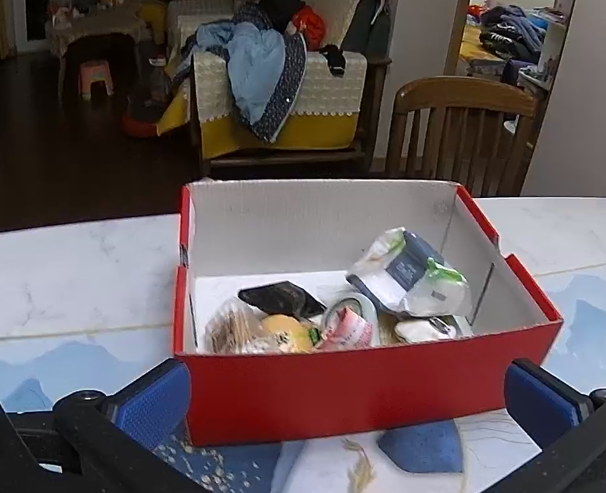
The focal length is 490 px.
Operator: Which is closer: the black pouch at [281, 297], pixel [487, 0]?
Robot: The black pouch at [281, 297] sits closer.
